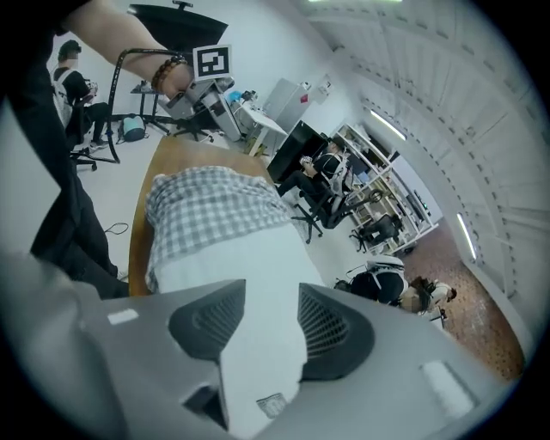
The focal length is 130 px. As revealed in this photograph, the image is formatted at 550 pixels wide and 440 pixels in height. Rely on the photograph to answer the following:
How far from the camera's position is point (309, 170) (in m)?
1.56

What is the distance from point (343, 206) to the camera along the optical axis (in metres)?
1.39

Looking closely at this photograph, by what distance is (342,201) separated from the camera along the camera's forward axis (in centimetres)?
138.8

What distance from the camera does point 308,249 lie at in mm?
1644

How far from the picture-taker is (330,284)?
151.2 centimetres

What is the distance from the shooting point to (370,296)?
1.00 meters

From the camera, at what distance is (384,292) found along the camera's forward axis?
3.009 ft
